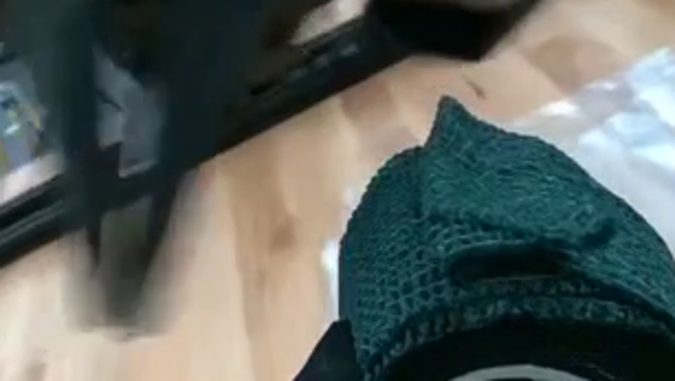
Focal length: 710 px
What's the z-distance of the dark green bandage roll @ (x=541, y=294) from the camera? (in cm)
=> The camera is 8.7 cm from the dark green bandage roll @ (x=541, y=294).
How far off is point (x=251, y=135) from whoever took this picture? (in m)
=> Approximately 0.557 m.
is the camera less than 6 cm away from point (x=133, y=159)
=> No
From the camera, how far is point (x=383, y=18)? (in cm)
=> Roughly 17.3 cm from the viewpoint.
